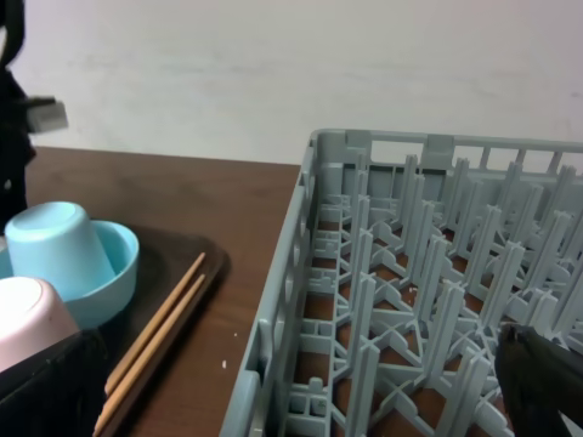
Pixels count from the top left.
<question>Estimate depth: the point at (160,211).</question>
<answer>The depth is 493 mm.</answer>
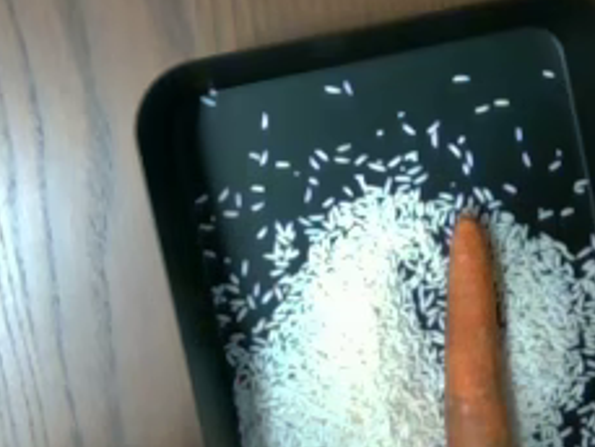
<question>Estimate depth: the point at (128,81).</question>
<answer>The depth is 353 mm.</answer>
